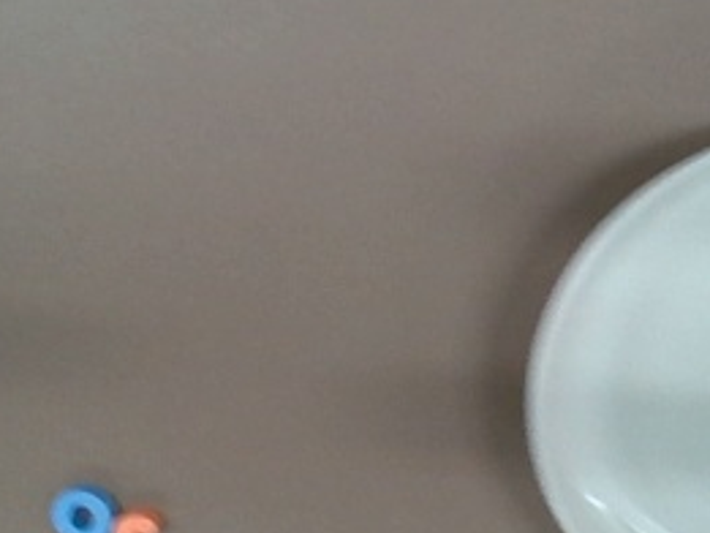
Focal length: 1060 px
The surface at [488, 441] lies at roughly 40.6 cm from the camera.
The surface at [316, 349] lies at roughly 40.5 cm from the camera.
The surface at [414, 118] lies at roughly 37.7 cm from the camera.
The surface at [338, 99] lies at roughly 37.9 cm from the camera.
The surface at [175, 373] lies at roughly 41.5 cm from the camera.
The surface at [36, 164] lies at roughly 39.8 cm from the camera.
